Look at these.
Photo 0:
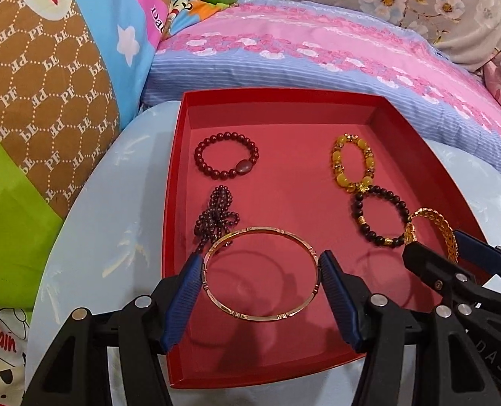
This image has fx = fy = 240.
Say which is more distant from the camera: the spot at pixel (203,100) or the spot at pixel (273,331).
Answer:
the spot at pixel (203,100)
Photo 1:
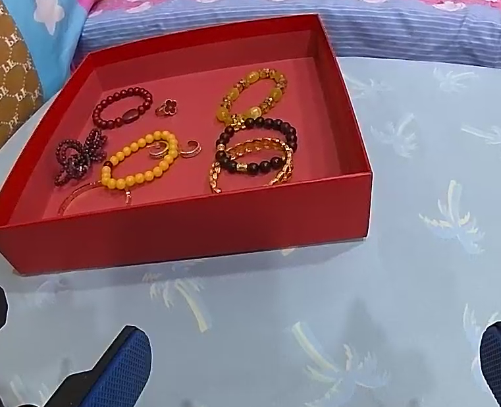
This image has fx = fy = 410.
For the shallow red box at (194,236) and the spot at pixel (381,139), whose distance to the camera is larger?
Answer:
the spot at pixel (381,139)
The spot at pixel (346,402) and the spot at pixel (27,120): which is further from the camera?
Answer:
the spot at pixel (27,120)
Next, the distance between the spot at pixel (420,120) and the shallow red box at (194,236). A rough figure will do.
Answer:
8 in
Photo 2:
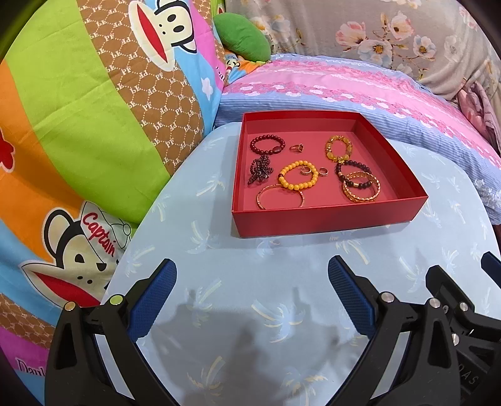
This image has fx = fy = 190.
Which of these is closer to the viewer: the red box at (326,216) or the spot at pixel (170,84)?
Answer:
the red box at (326,216)
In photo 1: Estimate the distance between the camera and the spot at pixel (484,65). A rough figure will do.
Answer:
15 in
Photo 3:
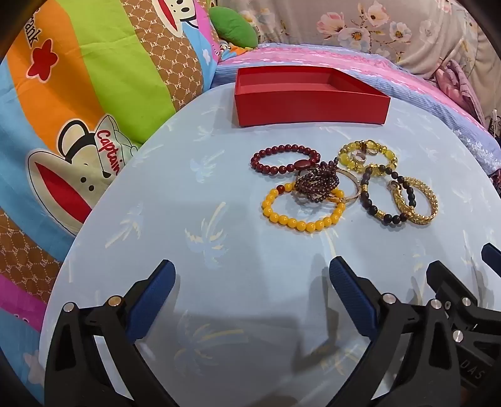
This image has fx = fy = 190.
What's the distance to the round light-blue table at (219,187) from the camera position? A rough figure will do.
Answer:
7 in
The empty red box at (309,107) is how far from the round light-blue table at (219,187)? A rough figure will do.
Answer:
7 in
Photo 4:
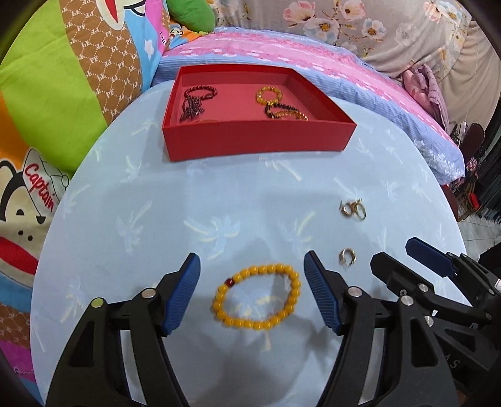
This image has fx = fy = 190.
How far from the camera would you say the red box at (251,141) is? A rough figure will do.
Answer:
8 in
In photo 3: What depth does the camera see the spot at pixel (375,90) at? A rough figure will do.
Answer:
9 in
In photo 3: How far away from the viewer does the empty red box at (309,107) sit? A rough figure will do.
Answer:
9 in
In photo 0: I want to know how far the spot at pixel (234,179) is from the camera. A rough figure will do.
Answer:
8 in
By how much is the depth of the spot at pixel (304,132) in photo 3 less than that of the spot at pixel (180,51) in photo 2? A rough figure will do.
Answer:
2 in
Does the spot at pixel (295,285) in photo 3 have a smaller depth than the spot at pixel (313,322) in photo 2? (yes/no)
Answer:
yes
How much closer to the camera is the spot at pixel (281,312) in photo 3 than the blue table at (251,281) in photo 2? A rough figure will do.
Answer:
3 in
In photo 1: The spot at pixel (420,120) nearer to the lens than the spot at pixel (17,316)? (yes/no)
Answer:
no
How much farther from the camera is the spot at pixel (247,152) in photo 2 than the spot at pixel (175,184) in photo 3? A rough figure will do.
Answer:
6 in
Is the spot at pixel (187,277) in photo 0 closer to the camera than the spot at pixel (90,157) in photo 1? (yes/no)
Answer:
yes
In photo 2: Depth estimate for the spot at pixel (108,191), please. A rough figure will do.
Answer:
8 in
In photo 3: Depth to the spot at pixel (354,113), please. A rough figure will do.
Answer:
9 in
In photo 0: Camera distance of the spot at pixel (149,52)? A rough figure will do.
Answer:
11 in
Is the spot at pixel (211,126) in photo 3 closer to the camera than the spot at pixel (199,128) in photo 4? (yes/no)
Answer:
no
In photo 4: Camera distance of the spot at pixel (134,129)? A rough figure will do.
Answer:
9 in
